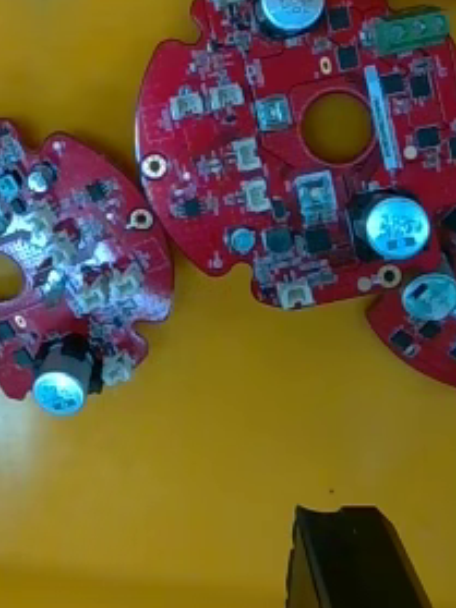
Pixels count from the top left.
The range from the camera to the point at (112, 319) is 0.258 m.
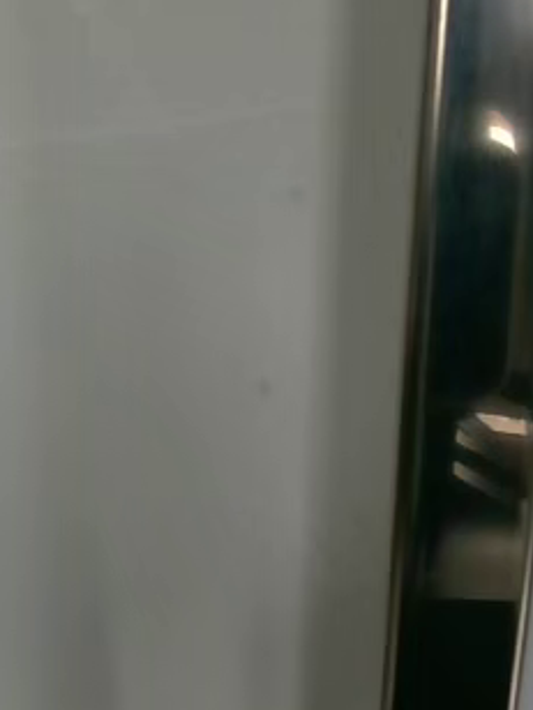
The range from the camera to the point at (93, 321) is 0.109 m.
